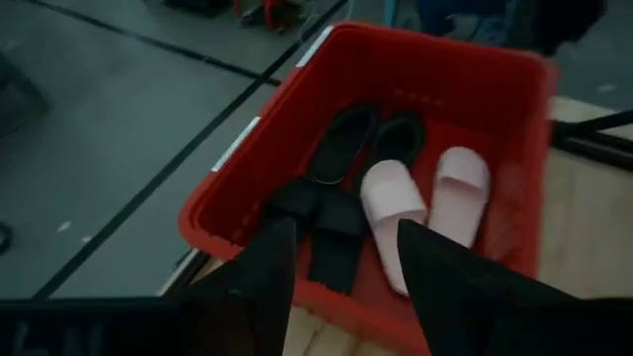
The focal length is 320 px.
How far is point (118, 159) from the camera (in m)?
1.875
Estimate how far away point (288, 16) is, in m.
2.664
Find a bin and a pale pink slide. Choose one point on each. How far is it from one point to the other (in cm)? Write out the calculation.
Bin: at (478, 89), depth ≈ 61.5 cm
Pale pink slide: at (462, 174), depth ≈ 59.6 cm
Offset in the image plane ≈ 17.0 cm
Depth offset = 61.5 − 59.6 = 1.9 cm
Straight-line distance = √(offset in the image plane² + depth offset²) = √(17.0² + 1.9²) = 17.1 cm
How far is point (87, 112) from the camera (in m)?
2.130
